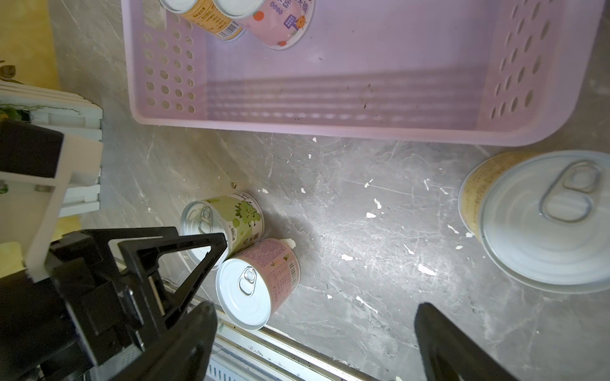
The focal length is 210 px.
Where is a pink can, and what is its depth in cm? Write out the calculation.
Position in the image: (259, 277)
Edge pixels: (221, 306), (298, 263)
Size in pixels = √((298 - 221)² + (306 - 263)²) = 88 px
True size ≈ 9.9 cm
Depth = focal length · true size / size in pixels = 210 · 9.9 / 88 = 23.6 cm
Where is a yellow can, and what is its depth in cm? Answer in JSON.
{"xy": [479, 180], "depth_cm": 15.6}
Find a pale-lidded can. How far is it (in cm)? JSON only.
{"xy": [229, 215], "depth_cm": 23.7}
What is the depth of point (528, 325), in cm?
18.4
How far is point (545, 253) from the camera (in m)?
0.125
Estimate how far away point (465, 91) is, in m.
0.177
